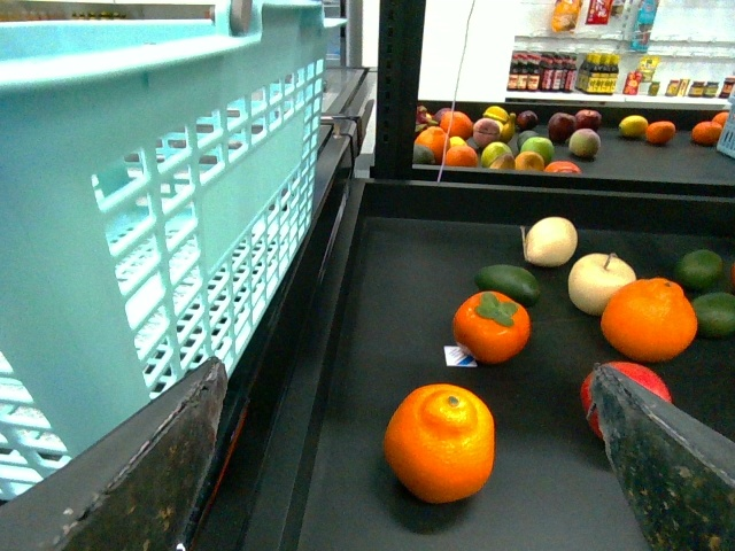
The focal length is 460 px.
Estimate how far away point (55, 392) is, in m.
0.14
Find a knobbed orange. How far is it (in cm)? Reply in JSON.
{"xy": [439, 441], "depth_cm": 36.7}
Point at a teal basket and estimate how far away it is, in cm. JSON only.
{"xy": [151, 195], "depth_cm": 16.9}
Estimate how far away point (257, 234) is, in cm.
30.3
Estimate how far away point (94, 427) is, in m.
0.16
